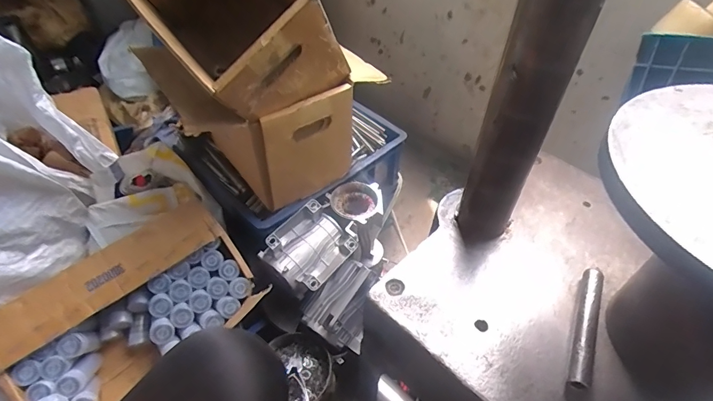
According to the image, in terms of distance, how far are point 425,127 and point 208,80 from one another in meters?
0.865

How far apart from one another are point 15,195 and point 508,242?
2.652 ft

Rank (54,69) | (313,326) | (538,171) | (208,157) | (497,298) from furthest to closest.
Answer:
1. (54,69)
2. (208,157)
3. (313,326)
4. (538,171)
5. (497,298)

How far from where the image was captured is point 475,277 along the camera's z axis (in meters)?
0.487

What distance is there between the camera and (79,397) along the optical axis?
0.602m

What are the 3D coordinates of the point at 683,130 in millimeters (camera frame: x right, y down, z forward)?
(274, -58, 340)

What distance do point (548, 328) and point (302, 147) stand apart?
453mm

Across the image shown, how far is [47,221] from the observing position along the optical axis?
731 mm

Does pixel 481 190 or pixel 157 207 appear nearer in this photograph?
pixel 481 190

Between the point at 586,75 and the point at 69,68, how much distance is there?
1647 mm

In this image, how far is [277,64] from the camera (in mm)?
559

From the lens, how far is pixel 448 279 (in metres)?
0.484

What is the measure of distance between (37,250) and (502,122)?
0.796 m

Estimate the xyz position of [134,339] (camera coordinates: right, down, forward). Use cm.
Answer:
(-37.5, 23.5, 68.6)

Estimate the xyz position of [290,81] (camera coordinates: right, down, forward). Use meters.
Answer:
(-0.098, -0.176, 0.603)

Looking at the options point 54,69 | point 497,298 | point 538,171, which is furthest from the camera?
point 54,69

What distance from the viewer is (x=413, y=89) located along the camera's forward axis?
4.206 ft

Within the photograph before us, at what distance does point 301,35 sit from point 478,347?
0.445 metres

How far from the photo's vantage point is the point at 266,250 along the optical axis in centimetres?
72.1

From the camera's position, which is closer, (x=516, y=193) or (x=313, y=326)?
(x=516, y=193)

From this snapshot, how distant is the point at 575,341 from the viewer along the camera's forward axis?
0.414 meters

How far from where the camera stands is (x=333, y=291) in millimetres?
713
